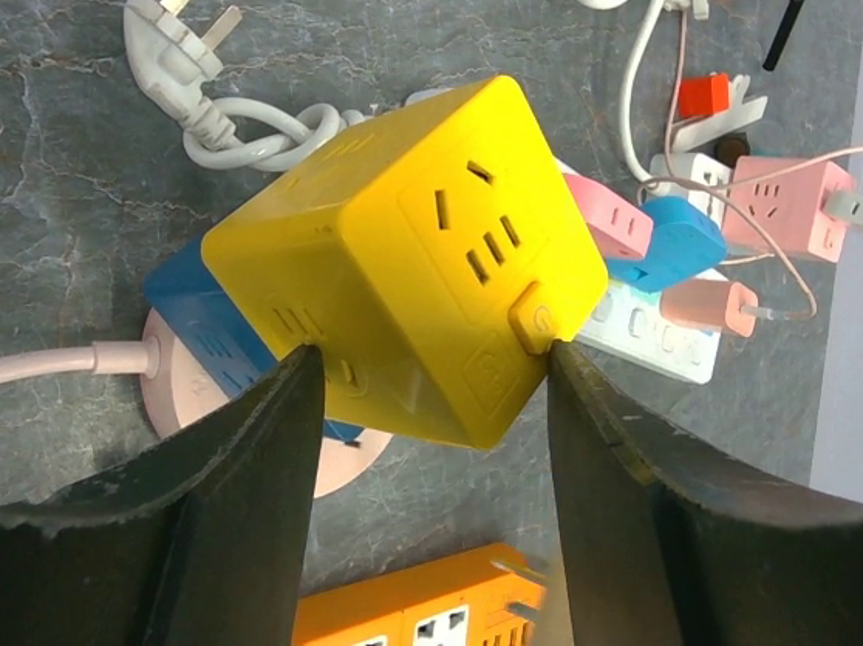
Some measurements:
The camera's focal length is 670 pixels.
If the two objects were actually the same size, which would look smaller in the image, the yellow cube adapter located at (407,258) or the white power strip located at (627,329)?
The white power strip
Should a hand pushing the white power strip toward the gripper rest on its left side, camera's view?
No
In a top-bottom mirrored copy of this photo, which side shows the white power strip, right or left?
Right
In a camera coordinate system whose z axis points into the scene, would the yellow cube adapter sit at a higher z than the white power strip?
No
